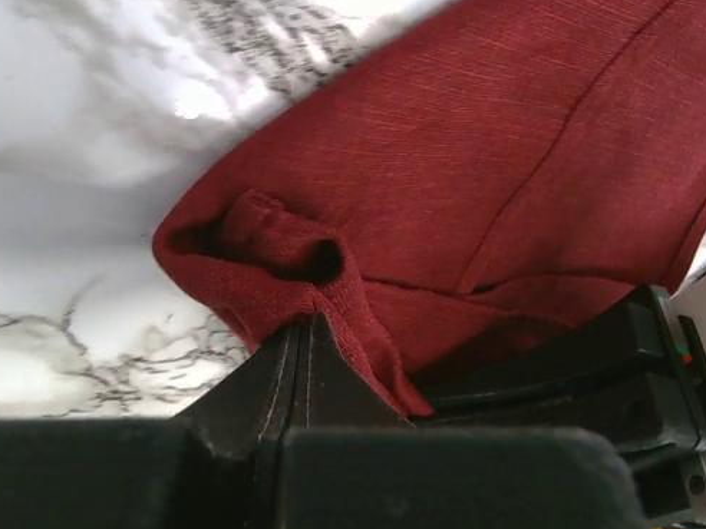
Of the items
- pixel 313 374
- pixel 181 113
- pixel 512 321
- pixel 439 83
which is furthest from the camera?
pixel 512 321

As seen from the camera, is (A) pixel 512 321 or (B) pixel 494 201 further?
(A) pixel 512 321

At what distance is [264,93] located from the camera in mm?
135

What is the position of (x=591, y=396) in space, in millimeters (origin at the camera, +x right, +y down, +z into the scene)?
(81, 45, 194)

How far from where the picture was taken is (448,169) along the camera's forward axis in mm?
181

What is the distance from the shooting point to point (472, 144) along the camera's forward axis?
0.588 ft

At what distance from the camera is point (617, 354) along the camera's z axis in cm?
19.3

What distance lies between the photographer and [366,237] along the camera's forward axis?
180 mm

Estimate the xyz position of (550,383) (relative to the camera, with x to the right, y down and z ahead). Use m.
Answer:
(0.071, 0.043, 0.206)

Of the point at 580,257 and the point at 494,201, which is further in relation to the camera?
the point at 580,257

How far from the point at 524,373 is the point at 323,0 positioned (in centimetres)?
15.2

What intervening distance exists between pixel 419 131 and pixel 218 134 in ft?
0.196

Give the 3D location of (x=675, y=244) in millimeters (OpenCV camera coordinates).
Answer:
(168, -11, 299)

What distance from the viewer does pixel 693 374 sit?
0.633 ft

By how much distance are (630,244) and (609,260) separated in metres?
0.013

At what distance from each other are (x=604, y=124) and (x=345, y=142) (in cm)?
11.2

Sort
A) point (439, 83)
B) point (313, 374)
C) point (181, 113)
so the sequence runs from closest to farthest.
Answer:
point (313, 374)
point (181, 113)
point (439, 83)

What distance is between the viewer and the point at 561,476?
33mm

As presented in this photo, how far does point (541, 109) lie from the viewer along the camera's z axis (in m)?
0.186

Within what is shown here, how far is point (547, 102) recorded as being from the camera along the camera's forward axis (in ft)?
0.606

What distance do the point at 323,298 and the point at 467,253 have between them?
8.7cm

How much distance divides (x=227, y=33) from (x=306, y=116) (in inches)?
1.13
